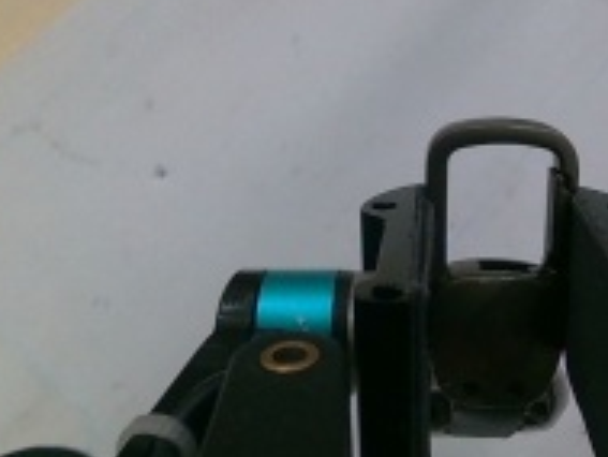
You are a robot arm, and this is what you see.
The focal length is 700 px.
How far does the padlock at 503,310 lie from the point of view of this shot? About 3.6 inches.
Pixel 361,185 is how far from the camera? About 11.8 inches.
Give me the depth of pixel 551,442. About 10.2 inches.
